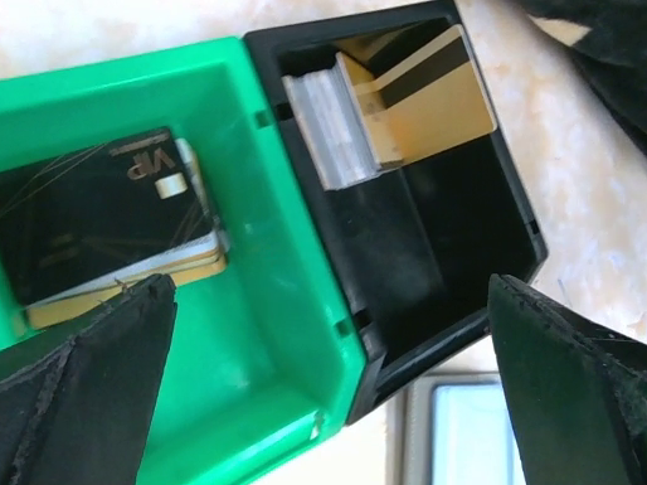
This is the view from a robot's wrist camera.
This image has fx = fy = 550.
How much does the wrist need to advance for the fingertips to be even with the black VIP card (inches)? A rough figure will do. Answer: 3 in.
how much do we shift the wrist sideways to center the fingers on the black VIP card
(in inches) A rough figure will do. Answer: Left by 4 in.
